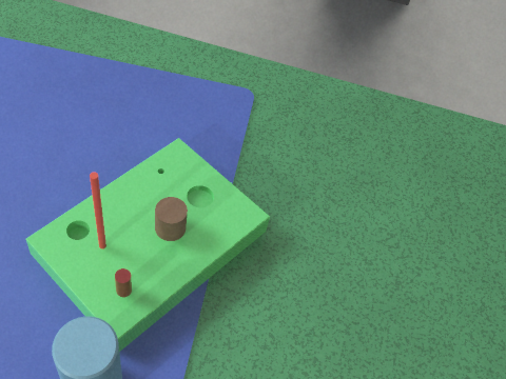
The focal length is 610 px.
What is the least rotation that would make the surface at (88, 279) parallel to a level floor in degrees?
0
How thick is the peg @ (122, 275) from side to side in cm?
0.9
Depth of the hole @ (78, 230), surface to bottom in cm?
0.8
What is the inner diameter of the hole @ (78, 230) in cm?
1.3
